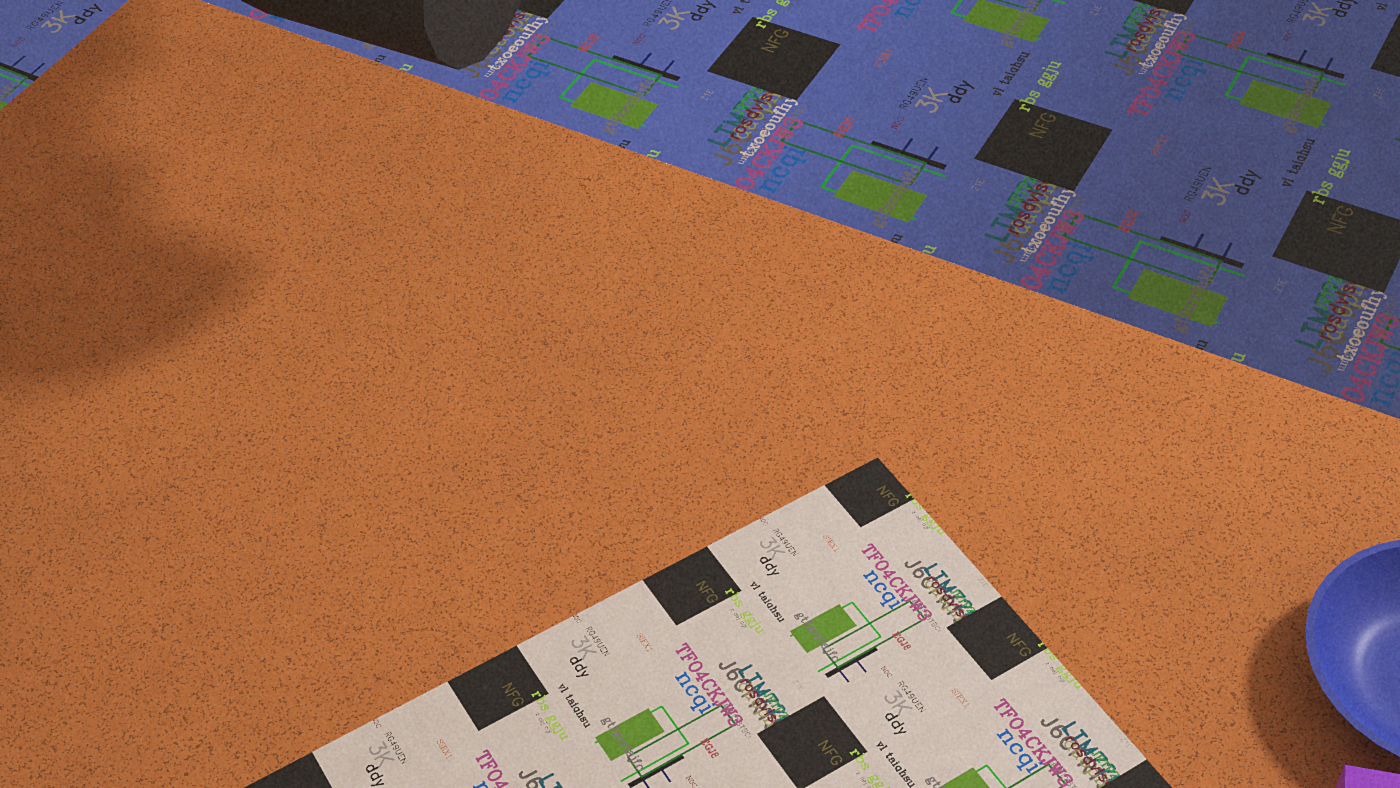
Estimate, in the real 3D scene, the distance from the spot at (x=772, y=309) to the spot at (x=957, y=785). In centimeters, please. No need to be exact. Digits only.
24

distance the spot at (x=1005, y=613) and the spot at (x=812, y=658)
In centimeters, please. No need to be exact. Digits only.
7

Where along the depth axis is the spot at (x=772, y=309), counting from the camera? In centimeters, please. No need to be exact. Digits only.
85

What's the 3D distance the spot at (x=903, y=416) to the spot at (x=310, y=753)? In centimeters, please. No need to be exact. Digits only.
27

